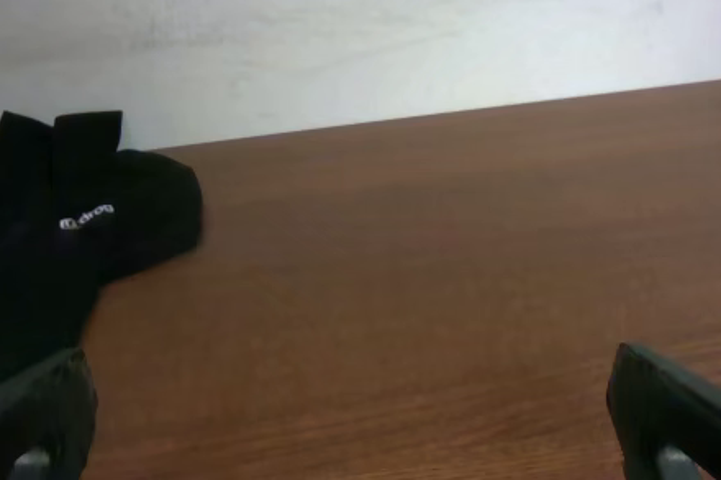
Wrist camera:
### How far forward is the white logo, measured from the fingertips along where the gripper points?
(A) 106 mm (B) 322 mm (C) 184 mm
B

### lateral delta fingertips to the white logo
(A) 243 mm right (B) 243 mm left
B

